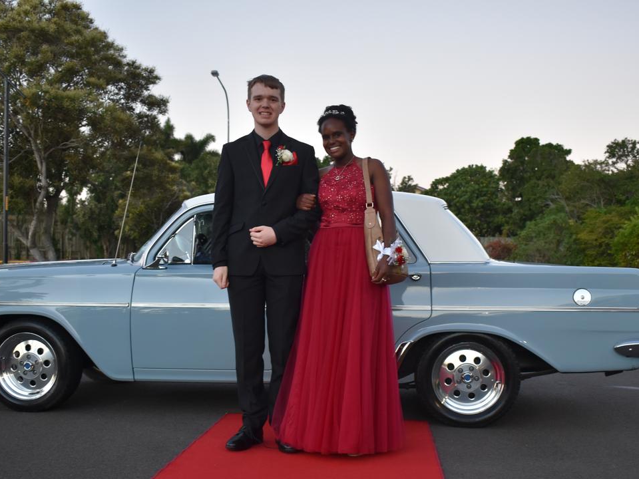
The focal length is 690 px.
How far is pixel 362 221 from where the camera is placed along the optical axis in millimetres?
4213

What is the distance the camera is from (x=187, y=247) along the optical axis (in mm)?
5269

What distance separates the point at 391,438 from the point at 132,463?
1581mm

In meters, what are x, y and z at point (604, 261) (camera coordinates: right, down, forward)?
(7.69, 0.58, 18.73)

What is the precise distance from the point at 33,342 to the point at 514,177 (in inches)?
2541

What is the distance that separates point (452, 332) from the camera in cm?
497

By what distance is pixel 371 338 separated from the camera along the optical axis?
13.6 feet

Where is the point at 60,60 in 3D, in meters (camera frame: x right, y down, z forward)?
(-9.79, -6.77, 25.63)

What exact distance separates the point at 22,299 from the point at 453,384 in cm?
333

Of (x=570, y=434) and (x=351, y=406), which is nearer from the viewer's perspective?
(x=351, y=406)

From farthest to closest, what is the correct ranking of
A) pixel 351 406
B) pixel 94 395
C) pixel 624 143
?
pixel 624 143 → pixel 94 395 → pixel 351 406

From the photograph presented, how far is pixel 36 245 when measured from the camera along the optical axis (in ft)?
92.3

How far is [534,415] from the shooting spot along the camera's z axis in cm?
554

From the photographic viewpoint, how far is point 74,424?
16.5ft

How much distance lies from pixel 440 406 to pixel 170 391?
2637mm

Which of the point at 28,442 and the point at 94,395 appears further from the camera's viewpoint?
the point at 94,395

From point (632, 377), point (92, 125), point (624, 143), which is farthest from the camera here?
point (624, 143)

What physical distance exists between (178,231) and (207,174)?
3776 cm

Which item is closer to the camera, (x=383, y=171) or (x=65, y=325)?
(x=383, y=171)

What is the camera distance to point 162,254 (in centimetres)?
525

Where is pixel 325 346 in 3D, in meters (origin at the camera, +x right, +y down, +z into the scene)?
(0.03, 0.65, 4.15)

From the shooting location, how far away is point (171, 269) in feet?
17.0

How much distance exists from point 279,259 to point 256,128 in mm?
856
